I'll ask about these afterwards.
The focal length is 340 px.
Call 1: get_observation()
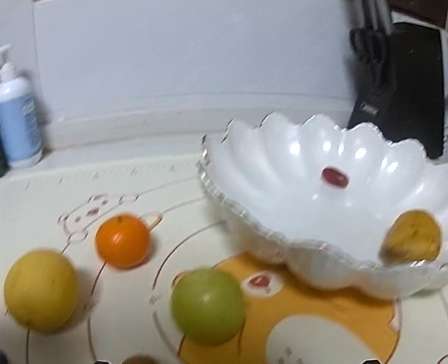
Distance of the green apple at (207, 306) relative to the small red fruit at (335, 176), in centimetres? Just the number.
24.7
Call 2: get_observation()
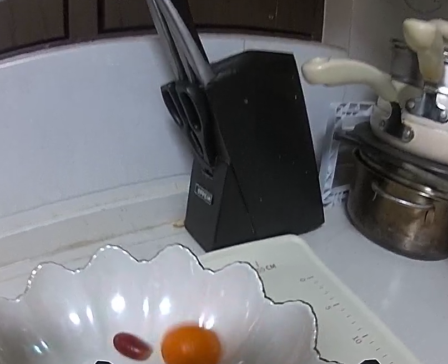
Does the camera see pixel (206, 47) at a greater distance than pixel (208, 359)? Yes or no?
yes
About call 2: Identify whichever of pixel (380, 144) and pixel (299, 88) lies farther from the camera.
pixel (380, 144)
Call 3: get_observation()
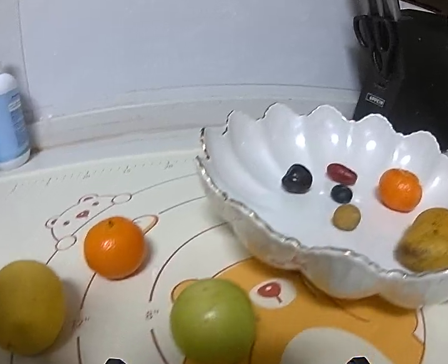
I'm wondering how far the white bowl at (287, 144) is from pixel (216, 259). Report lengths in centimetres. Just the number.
17.2
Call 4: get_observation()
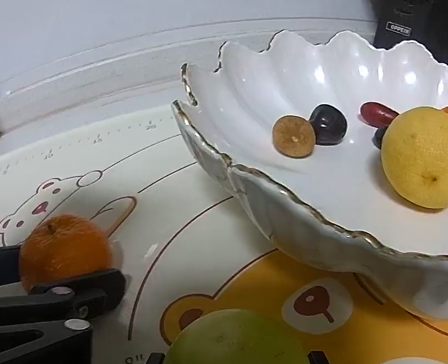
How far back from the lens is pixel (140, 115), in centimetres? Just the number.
32.5
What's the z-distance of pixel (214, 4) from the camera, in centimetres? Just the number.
38.4
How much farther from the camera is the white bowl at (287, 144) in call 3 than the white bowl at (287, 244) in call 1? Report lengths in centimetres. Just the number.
17.2
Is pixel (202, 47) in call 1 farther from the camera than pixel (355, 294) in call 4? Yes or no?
yes
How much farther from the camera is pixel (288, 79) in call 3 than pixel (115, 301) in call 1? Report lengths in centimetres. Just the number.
29.3
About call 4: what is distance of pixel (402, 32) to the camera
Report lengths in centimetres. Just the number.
35.6
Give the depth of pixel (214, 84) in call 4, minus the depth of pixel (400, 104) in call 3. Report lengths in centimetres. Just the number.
-23.3
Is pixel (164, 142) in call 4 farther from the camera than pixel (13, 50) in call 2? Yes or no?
no
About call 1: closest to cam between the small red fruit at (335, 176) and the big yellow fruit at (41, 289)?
big yellow fruit
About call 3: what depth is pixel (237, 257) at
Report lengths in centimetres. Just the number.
25.6
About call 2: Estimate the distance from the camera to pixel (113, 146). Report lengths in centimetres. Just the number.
41.3
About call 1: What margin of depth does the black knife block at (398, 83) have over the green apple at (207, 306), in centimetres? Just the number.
25.8
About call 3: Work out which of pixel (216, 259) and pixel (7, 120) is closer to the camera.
pixel (216, 259)
